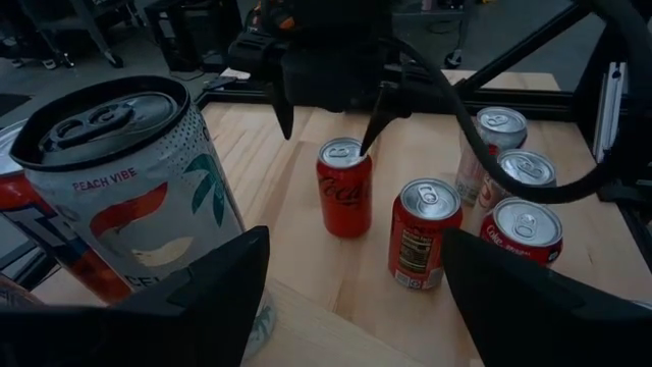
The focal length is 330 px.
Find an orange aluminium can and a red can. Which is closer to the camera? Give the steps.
Orange aluminium can: pixel (25, 210), depth: about 15.6 cm
Red can: pixel (342, 167), depth: about 34.0 cm
Comparison: 15.6 < 34.0
Closer: orange aluminium can
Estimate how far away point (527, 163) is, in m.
0.326
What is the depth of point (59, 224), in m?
0.165
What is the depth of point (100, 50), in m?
3.023
